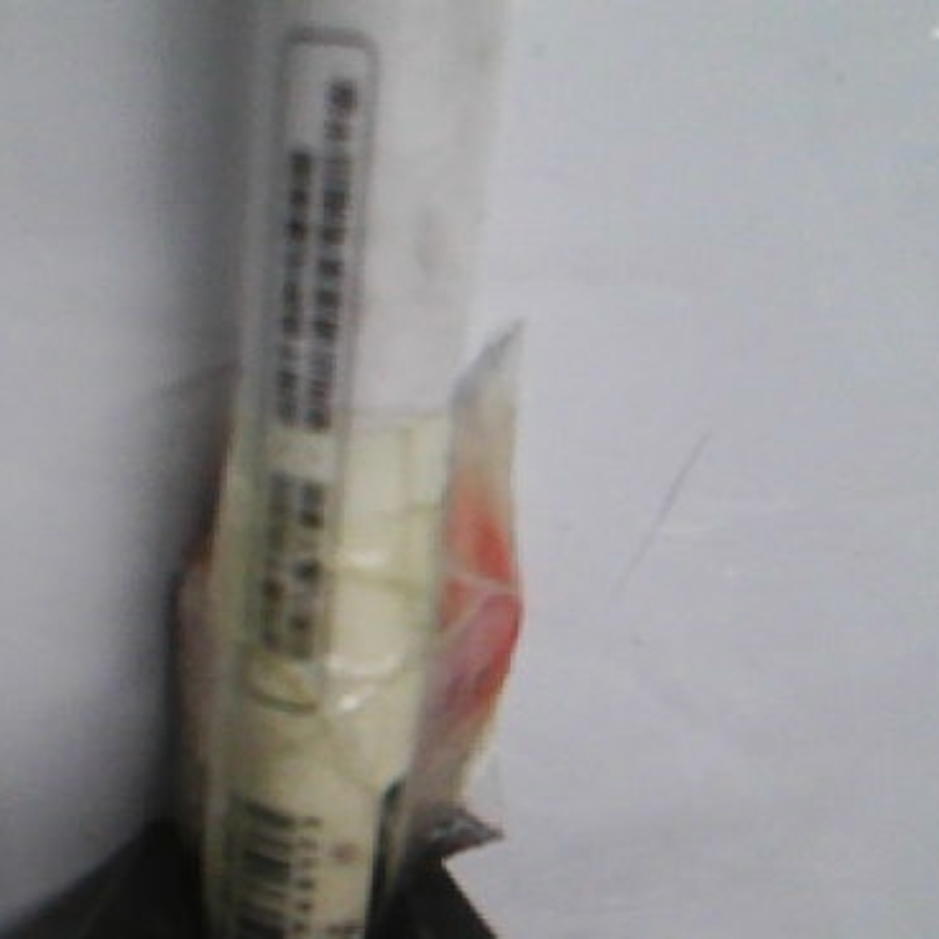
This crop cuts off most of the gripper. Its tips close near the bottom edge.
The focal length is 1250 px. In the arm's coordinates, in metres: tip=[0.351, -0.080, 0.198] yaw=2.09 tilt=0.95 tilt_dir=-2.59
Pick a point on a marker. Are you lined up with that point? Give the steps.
Marker: at (320, 511)
Spot straight below the gripper: (280, 919)
Error right in the picture ≈ 0.002 m
Error up in the picture ≈ 0.012 m
Picture right, in the arm's axes = (cos(yaw), sin(yaw)) = (cos(2.09), sin(2.09)) = (-0.496, 0.868)
Picture up, in the arm's axes = (-sin(yaw), cos(yaw)) = (-0.868, -0.496)
Move = error right × picture right + error up × picture up = 0.002 × (-0.496, 0.868) + 0.012 × (-0.868, -0.496) = (-0.011, -0.004) m
Target = tip + move = (0.351, -0.080) + (-0.011, -0.004) = (0.340, -0.084) m
Distance to move = √((-0.011)² + (-0.004)²) = 0.012 m
Lined up (within 0.02 m)? 0.012 < 0.02, so yes
